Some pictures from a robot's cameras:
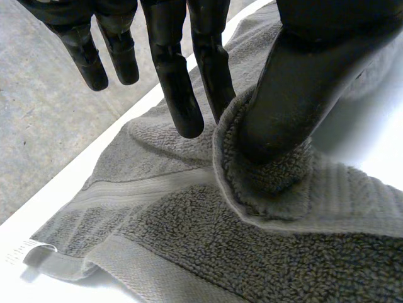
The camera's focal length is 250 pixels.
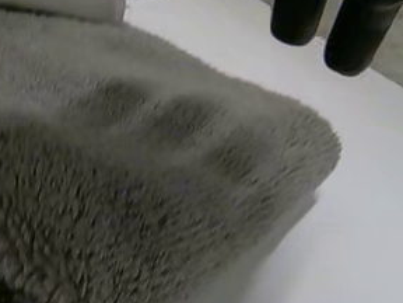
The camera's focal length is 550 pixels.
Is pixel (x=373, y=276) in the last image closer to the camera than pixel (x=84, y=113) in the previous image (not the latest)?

Yes

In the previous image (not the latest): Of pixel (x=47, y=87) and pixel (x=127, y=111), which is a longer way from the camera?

pixel (x=127, y=111)

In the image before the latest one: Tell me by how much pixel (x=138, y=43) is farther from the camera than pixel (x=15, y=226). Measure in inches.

7.9

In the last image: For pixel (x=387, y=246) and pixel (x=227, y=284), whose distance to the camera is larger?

pixel (x=387, y=246)

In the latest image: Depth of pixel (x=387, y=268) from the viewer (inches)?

15.0

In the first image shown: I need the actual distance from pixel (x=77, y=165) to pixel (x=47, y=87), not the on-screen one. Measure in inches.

7.8

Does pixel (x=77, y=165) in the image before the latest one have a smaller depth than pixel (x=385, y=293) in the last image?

No

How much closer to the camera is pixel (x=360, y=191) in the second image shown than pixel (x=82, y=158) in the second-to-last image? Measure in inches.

6.2

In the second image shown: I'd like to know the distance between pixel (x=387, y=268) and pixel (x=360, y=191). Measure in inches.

2.8

